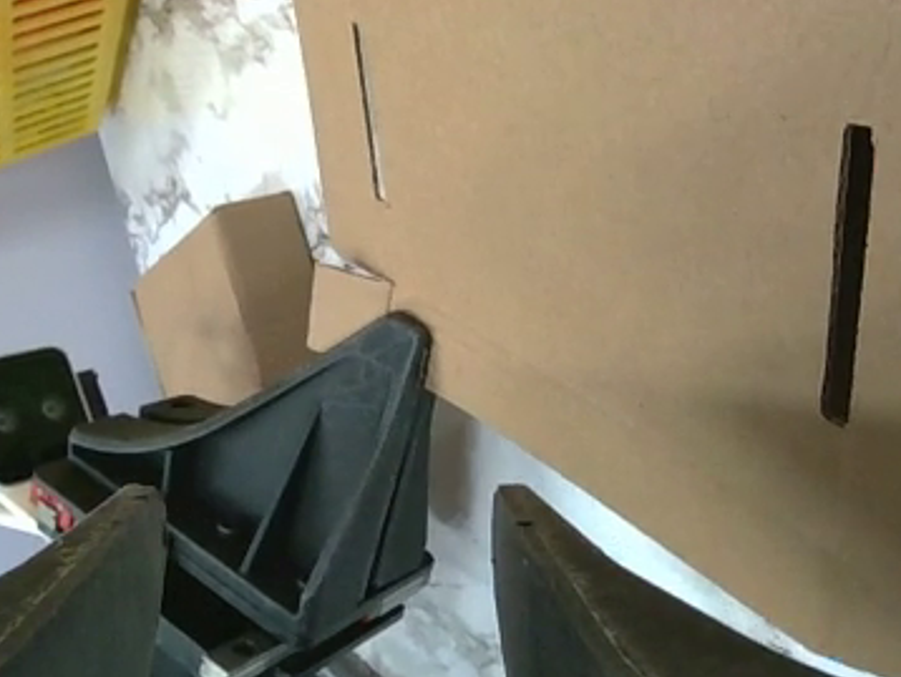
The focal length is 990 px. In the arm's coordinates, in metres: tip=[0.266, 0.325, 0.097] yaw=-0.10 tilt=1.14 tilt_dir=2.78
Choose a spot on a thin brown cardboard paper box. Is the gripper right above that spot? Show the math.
Thin brown cardboard paper box: at (620, 149)
Going straight down, the gripper lands at: (644, 403)
Gap right in the picture ~ -0.011 m
Gap up in the picture ~ 0.043 m
Picture right, in the arm's axes = (cos(yaw), sin(yaw)) = (cos(-0.10), sin(-0.10)) = (0.995, -0.100)
Picture up, in the arm's axes = (-sin(yaw), cos(yaw)) = (0.100, 0.995)
Move = gap right * picture right + gap up * picture up = -0.011 * (0.995, -0.100) + 0.043 * (0.100, 0.995) = (-0.007, 0.044) m
Target = tip + move = (0.266, 0.325) + (-0.007, 0.044) = (0.259, 0.369) m
Length of the move = sqrt((-0.007)**2 + 0.044**2) = 0.045 m
Lined up (within 0.02 m)? 0.045 >= 0.02, so no
